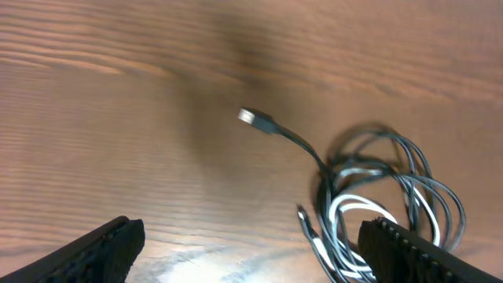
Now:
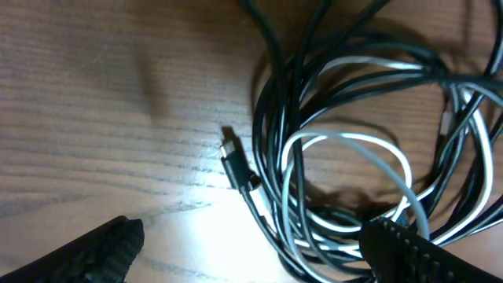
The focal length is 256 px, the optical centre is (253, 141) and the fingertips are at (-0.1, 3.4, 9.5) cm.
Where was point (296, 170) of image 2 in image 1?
[341, 223]
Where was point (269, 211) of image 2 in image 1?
[326, 251]
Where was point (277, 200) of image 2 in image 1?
[332, 242]
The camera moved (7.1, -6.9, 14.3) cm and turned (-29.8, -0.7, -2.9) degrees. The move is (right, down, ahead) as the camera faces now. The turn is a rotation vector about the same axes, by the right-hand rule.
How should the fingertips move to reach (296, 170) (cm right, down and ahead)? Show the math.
In image 1: (341, 223)
Lens distortion: small
Corrected for the turn = (341, 223) rotated by (29.8, 0.7, 2.9) degrees = (341, 91)
Shift in y = 91 - 170 = -79 px
Pixels from centre = 91 - 141 = -50 px
Depth = (focal length × move down - pixels from centre × move ahead) / shift = (256 × (-6.9) - (-50) × 14.3) / (-79) = (-1766.4 - (-715)) / (-79) = -1051.4 / (-79) = 13.3 cm
Right of the camera = (x - centre x) × depth / focal length = (296 - 253) × 13.3 / 256 = 2.2 cm
Down from the camera = (y - centre y) × depth / focal length = (170 - 141) × 13.3 / 256 = 1.5 cm
Offset = (right, down, depth) - fingertips = (2.2, 1.5, 13.3) - (-0.1, 3.4, 9.5) = (2.3, -1.9, 3.8) cm
Between the fingers? no
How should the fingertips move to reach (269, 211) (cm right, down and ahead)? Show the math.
In image 1: (326, 251)
Lens distortion: small
Corrected for the turn = (326, 251) rotated by (29.8, 0.7, 2.9) degrees = (322, 115)
Shift in y = 115 - 211 = -96 px
Pixels from centre = 115 - 141 = -26 px
Depth = (focal length × move down - pixels from centre × move ahead) / shift = (256 × (-6.9) - (-26) × 14.3) / (-96) = (-1766.4 - (-371.8)) / (-96) = -1394.6 / (-96) = 14.5 cm
Right of the camera = (x - centre x) × depth / focal length = (269 - 253) × 14.5 / 256 = 0.9 cm
Down from the camera = (y - centre y) × depth / focal length = (211 - 141) × 14.5 / 256 = 4.0 cm
Offset = (right, down, depth) - fingertips = (0.9, 4.0, 14.5) - (-0.1, 3.4, 9.5) = (1.0, 0.6, 5.0) cm
Between the fingers? no
